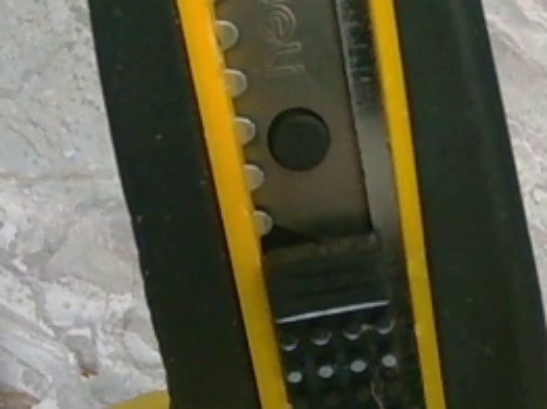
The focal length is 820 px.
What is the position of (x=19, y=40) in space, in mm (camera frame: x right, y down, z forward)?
(-72, -47, 236)

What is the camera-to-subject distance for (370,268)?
0.248ft

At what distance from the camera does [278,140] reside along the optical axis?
0.075 m

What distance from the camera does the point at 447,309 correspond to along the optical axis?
72 millimetres

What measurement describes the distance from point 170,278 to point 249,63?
0.067 ft

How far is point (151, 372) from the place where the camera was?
0.853 feet

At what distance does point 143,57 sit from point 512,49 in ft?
0.590

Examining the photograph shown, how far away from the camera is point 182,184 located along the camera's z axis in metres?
0.072

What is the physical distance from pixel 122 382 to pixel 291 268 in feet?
0.648

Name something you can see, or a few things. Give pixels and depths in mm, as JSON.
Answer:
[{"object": "yellow-and-black utility knife", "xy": [310, 44], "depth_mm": 73}]

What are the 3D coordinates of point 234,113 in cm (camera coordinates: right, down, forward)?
(-0.3, -0.8, 7.4)

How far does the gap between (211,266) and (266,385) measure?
0.042 feet

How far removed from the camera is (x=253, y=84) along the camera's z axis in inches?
2.93

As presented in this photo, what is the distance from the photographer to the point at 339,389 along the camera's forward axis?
78mm

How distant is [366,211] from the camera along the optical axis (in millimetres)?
76
